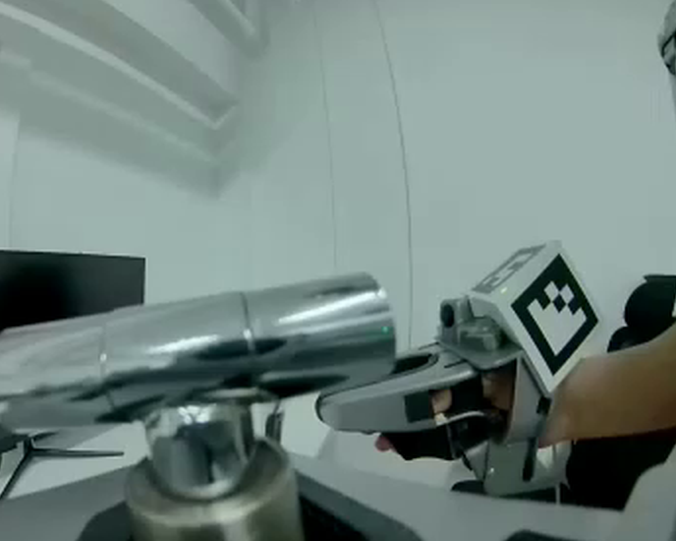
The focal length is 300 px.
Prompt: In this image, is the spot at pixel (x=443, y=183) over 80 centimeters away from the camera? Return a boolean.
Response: True

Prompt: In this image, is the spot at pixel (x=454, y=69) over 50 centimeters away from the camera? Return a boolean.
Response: True

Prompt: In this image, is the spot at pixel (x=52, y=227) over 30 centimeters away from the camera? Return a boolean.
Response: True

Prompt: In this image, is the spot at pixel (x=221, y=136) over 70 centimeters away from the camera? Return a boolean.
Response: True

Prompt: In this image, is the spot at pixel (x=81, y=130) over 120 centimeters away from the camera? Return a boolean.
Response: False

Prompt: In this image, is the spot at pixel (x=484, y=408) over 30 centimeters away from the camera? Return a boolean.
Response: False

